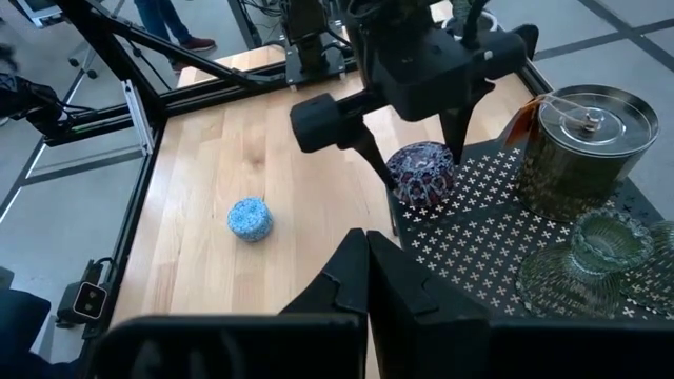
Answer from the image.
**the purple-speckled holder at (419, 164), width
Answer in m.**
Approx. 0.054 meters

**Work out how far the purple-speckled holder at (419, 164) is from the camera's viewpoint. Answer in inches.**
Approx. 12.2 inches

